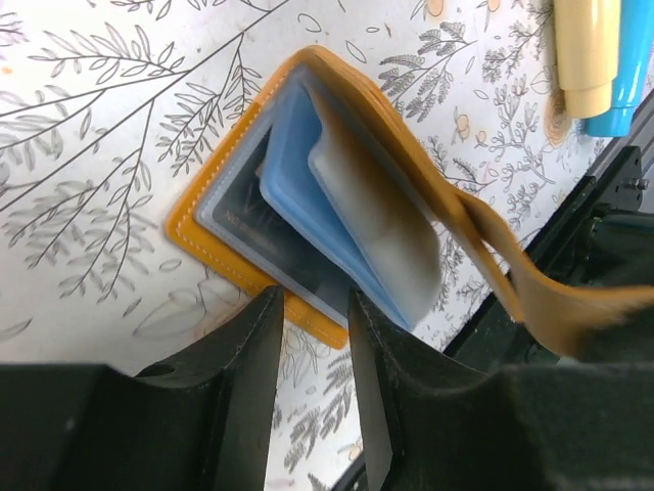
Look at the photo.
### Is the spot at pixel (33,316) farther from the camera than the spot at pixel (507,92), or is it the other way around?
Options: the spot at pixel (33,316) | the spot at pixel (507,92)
the spot at pixel (507,92)

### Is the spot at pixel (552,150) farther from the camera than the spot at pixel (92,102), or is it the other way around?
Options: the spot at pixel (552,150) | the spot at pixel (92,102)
the spot at pixel (552,150)

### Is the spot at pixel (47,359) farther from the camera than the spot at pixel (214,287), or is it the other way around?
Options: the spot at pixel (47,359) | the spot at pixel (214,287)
the spot at pixel (214,287)

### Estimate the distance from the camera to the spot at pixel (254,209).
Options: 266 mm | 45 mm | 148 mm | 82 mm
148 mm

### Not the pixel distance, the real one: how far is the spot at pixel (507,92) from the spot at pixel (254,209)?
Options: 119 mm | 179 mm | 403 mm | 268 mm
179 mm

